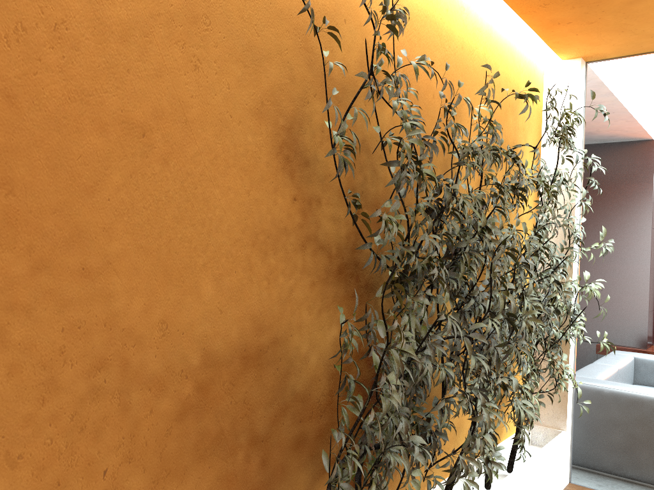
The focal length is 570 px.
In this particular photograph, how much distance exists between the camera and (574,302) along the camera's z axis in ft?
13.1

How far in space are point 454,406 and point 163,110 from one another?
6.58ft

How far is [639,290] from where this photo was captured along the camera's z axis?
6.50 metres

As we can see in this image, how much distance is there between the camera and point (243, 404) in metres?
1.82

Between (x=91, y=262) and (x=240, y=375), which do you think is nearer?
(x=91, y=262)

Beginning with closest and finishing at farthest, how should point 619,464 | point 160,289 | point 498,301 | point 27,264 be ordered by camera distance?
point 27,264 < point 160,289 < point 498,301 < point 619,464

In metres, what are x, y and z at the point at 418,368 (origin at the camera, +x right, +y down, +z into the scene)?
(0.31, 0.41, 1.90)

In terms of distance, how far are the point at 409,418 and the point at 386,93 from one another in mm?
1344

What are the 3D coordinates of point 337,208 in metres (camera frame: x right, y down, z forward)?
(0.04, -0.14, 2.18)

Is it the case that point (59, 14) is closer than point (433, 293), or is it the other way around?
point (59, 14)

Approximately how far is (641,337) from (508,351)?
5.13 m

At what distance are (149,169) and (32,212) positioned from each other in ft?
1.09

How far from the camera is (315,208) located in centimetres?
207

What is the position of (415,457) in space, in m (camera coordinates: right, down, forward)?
(0.27, 0.64, 1.71)

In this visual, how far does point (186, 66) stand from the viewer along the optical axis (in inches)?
63.1

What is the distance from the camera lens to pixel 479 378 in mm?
2179

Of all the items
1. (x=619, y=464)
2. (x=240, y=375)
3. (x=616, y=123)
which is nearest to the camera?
(x=240, y=375)

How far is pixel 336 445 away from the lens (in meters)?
2.22

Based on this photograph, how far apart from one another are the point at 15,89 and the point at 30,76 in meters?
0.05

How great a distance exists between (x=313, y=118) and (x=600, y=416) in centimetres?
345

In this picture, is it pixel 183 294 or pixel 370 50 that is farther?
pixel 370 50

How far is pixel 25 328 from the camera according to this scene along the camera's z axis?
1274 mm

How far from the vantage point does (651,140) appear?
255 inches
